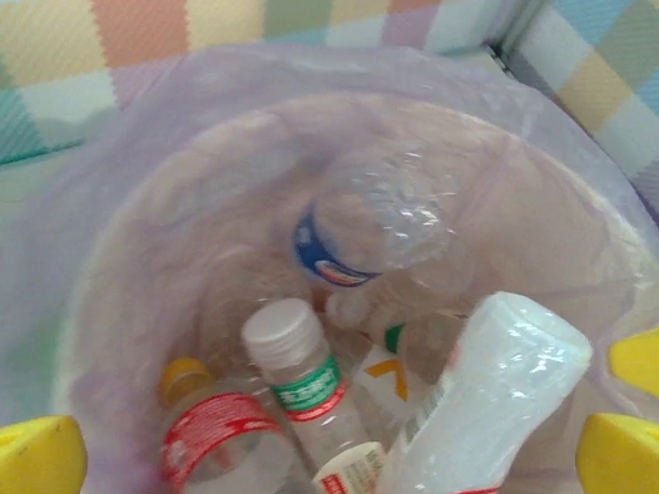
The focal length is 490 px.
(1) Could you work out the full three-part move from my fingertips to the pink liner at pixel x=45, y=242 (centimeters)? A rough figure will do.
Solution: left: 9, then up: 1, then forward: 8
(2) How much space is there between your fingertips and the green label at pixel x=307, y=388 (centimeters)? A rough figure will do. Number only.
Solution: 17
